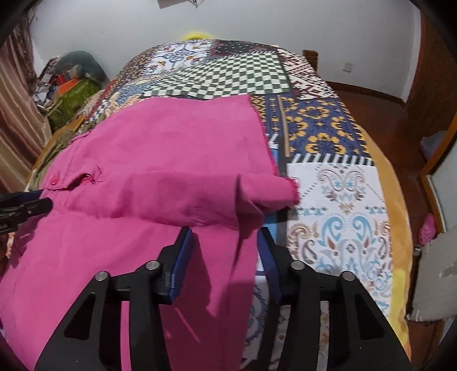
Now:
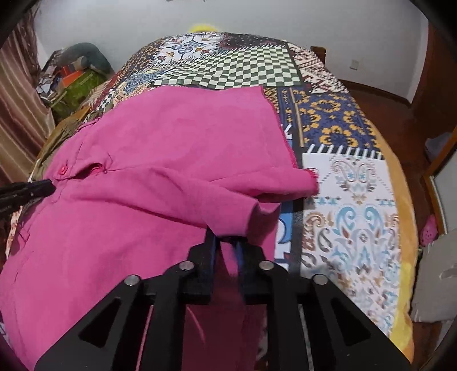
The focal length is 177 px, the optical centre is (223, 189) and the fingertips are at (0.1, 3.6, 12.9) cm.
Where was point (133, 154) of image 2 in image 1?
[120, 165]
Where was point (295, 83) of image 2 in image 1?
[284, 90]
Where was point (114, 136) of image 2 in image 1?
[104, 148]
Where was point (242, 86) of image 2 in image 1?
[231, 95]
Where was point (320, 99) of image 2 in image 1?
[308, 106]
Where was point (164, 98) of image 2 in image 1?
[152, 110]
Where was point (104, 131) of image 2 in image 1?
[95, 143]
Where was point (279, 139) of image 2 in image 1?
[261, 149]
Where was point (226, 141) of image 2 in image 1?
[208, 152]
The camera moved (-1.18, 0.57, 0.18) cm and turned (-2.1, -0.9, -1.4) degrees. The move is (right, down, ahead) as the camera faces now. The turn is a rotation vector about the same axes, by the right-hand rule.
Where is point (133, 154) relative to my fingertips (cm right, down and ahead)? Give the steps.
In image 1: (120, 165)
Lens distortion: too large to triangulate
Depth ~ 16.1 cm
Right of the camera ~ -9.1 cm
Down from the camera ~ -3.5 cm
Offset = (right, down, depth) - fingertips = (-9.1, -3.5, 16.1) - (0.1, 3.6, 12.9) = (-9.2, -7.1, 3.2) cm
Would closing now pinch that exact spot? no
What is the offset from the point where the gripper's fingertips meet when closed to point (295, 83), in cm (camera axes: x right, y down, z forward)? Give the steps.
In image 1: (284, 90)
Lens distortion: too large to triangulate
Depth ~ 23.2 cm
Right of the camera ~ 11.8 cm
Down from the camera ~ -17.2 cm
Offset = (right, down, depth) - fingertips = (11.8, -17.2, 23.2) - (0.1, 3.6, 12.9) = (11.7, -20.8, 10.3) cm
Would closing now pinch that exact spot? no
